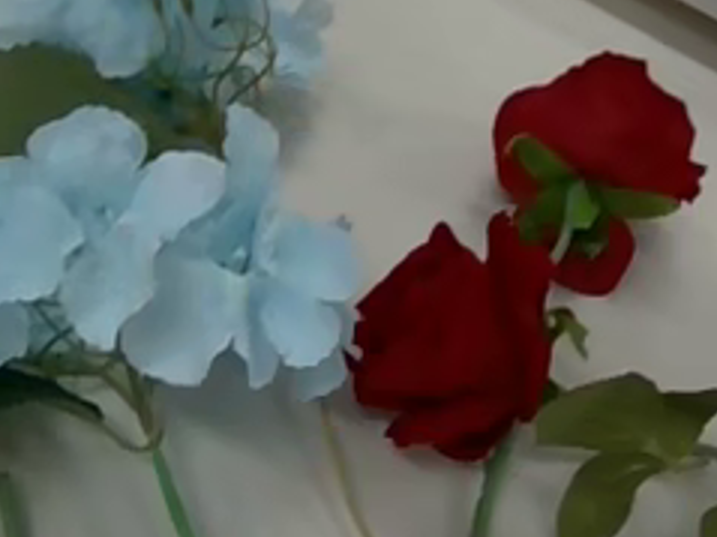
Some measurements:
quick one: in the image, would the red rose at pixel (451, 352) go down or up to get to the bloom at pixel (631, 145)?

Up.

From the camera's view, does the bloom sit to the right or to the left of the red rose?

Right.

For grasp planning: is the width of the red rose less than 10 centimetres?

Yes.

